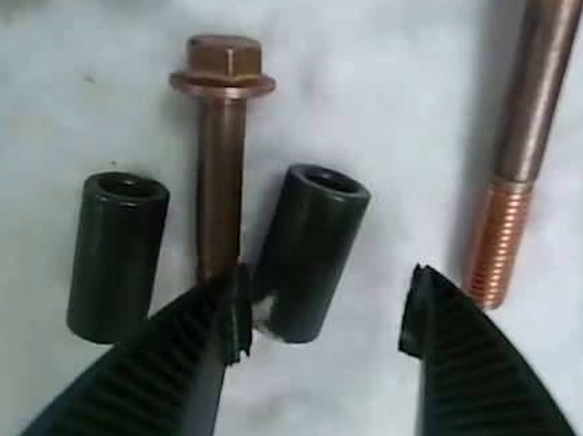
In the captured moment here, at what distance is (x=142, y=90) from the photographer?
0.435ft

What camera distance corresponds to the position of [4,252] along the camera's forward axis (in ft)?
0.483

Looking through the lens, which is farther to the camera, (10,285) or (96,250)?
(10,285)

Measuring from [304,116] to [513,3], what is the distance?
0.046m

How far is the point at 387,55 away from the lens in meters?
0.122

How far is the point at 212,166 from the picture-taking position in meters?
0.123

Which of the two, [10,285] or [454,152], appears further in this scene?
[10,285]

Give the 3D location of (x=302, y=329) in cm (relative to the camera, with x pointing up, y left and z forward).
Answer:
(-2.3, -0.2, 12.7)

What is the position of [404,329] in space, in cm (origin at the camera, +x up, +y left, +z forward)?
(-2.2, -2.2, 11.9)

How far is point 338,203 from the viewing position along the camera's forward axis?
0.385 ft

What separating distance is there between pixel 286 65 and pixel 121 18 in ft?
0.120

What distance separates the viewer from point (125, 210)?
12.5cm

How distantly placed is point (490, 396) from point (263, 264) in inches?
2.10

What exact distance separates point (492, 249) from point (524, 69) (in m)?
0.036

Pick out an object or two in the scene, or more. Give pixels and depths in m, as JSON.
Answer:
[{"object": "copper bolt", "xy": [218, 155], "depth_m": 0.122}, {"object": "black sleeve", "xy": [309, 250], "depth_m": 0.121}, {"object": "longer bolt", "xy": [537, 101], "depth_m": 0.112}]

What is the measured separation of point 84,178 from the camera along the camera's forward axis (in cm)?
13.9

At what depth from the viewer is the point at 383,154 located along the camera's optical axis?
0.415 feet
